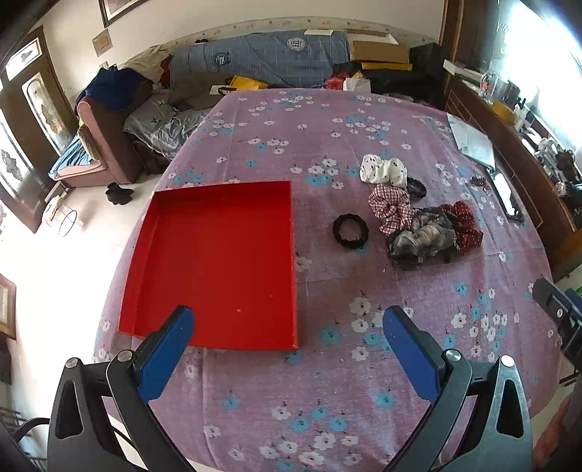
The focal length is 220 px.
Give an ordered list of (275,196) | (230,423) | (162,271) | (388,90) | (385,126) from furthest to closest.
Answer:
(388,90) → (385,126) → (275,196) → (162,271) → (230,423)

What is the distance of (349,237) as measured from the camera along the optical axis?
12.27 inches

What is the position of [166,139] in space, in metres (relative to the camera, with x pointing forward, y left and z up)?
(1.197, 0.808, 0.677)

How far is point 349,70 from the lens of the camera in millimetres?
1019

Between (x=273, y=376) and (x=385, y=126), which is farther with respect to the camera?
(x=385, y=126)

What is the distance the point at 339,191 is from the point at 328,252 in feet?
0.382

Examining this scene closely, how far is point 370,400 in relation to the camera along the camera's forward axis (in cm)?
19.9

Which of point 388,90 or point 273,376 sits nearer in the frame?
point 273,376

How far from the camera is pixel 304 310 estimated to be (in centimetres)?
26.2

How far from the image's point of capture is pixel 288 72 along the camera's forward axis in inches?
47.50

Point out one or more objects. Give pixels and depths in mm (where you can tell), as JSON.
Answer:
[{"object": "cluttered sofa", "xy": [255, 69], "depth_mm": 1217}, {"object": "empty red tray", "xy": [218, 261], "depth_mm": 294}, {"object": "lone black hair tie", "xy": [350, 231]}]

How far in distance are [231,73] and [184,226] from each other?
1540 millimetres

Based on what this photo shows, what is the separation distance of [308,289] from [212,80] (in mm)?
1706

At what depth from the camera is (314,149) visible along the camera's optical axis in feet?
1.370

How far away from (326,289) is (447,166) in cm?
39.9

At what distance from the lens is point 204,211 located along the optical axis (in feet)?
1.100

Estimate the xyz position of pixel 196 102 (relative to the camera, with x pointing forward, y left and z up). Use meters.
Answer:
(1.272, 0.669, 1.003)

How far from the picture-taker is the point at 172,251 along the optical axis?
303mm
